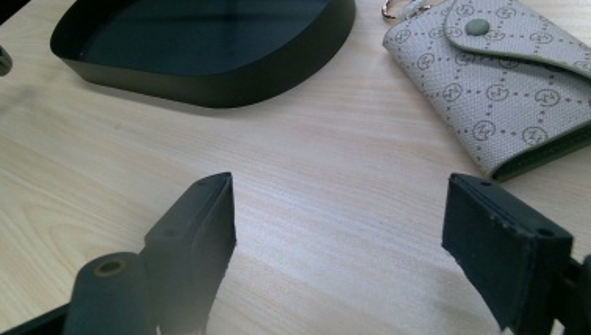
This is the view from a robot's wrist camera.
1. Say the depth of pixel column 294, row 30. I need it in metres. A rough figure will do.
Estimated at 0.25 metres.
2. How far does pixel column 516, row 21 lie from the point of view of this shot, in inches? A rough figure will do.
6 inches from the camera.
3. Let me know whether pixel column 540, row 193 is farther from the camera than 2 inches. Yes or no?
Yes.
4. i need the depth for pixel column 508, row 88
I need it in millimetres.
Around 139 millimetres.
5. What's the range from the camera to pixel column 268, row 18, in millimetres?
Close to 265 millimetres.
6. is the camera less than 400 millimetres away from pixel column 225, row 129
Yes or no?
Yes.
